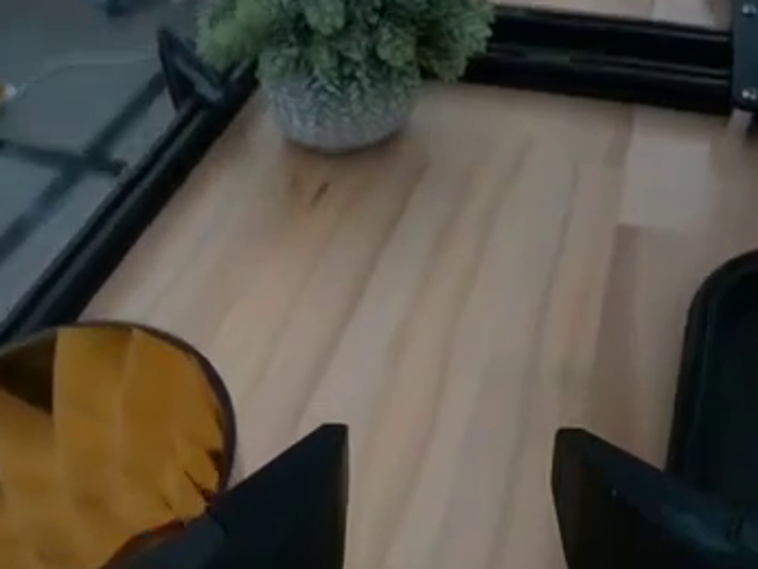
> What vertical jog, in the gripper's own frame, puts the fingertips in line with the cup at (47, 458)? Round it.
down by 4 centimetres
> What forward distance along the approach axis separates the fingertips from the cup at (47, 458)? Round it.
8 centimetres
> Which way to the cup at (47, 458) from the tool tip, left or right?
left
